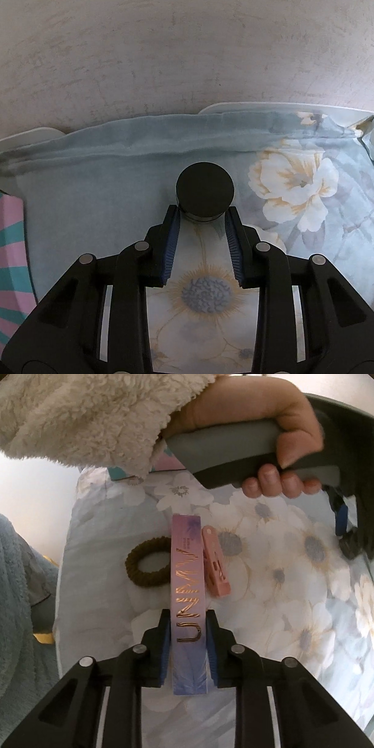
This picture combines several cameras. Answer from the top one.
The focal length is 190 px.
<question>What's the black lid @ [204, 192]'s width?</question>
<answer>33mm</answer>
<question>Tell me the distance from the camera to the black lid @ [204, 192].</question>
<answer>107mm</answer>
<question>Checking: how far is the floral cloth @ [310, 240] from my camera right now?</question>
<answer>123mm</answer>
